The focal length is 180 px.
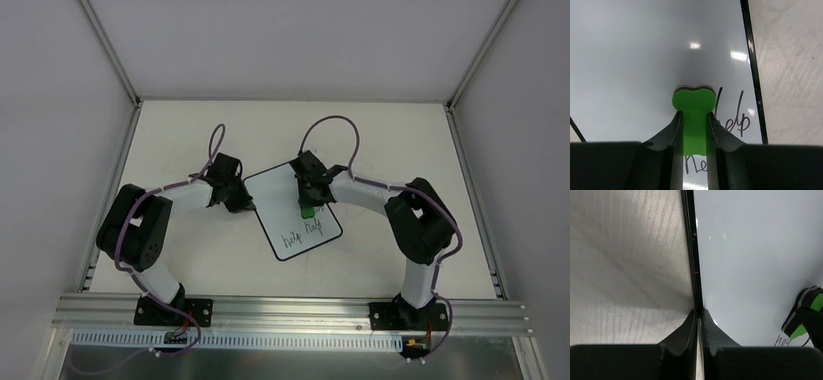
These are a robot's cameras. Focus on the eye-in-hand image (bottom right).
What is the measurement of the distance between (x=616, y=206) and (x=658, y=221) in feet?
0.070

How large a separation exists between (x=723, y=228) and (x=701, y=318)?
64 mm

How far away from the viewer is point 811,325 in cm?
20.7

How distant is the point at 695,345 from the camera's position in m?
0.101

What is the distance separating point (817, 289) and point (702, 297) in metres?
0.152

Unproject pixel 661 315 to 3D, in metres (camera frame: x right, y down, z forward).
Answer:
(-0.026, 0.023, 0.132)

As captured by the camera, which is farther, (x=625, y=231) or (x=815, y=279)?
(x=815, y=279)

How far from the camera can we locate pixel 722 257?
0.407ft

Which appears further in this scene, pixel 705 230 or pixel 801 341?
pixel 801 341

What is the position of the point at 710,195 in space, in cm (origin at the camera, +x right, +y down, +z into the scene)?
(0.8, -4.8, 9.8)

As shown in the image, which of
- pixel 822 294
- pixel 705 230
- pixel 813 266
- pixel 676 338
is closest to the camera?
pixel 676 338

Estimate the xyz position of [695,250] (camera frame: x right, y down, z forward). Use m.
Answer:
(-0.001, -0.022, 0.113)

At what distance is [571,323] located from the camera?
4.19 inches

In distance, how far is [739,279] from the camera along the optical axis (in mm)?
142

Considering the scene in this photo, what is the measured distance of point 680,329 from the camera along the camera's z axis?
100mm

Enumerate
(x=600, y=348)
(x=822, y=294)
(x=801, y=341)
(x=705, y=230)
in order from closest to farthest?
(x=600, y=348) → (x=705, y=230) → (x=822, y=294) → (x=801, y=341)

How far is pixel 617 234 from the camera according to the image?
0.094m

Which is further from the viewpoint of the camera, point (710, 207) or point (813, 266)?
point (813, 266)

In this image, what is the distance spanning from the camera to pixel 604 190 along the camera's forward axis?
83 millimetres

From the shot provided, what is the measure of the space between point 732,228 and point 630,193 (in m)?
0.062

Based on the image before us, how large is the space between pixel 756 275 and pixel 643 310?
3.71 inches

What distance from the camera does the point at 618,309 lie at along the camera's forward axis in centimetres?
11.5
